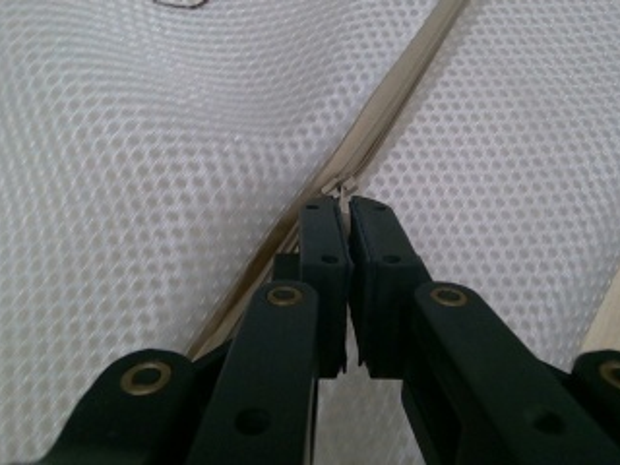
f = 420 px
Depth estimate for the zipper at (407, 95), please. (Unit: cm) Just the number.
13.5
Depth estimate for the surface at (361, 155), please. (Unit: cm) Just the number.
12.6
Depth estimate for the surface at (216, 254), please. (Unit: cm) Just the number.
11.1
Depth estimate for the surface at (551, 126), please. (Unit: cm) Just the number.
13.7
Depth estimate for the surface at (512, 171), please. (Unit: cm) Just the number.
12.9
